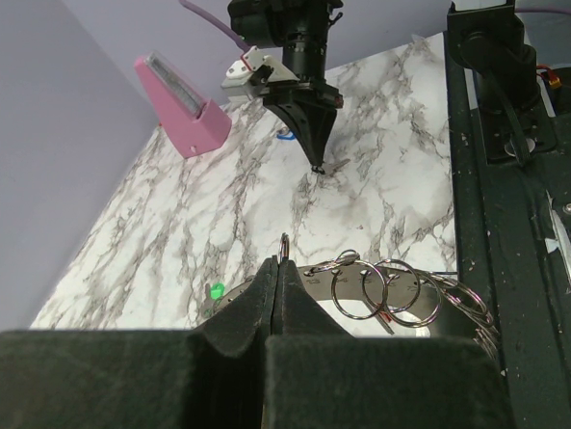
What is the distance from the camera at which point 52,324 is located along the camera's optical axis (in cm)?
64.1

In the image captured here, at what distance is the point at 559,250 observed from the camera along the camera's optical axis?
333 millimetres

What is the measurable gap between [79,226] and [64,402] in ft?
2.85

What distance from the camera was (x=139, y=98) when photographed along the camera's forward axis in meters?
0.98

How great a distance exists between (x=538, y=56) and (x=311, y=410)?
2.057ft

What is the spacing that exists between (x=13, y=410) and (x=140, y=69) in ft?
2.44

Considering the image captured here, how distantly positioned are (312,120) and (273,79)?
80 millimetres

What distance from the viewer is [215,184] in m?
0.68

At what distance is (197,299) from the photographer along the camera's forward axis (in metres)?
0.51

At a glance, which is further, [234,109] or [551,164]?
[234,109]

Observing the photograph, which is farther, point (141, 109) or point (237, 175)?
point (141, 109)

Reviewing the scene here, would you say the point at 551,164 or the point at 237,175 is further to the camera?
the point at 237,175

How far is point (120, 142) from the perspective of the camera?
91.5 centimetres

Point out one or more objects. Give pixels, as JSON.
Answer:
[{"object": "thin silvery metal keyring", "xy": [285, 245]}]

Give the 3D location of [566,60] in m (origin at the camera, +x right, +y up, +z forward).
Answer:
(0.363, 0.199, 0.475)

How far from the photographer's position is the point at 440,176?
0.45 m

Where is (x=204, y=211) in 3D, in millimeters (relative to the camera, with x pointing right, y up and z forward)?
(-136, 5, 641)

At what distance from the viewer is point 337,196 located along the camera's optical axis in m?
0.52
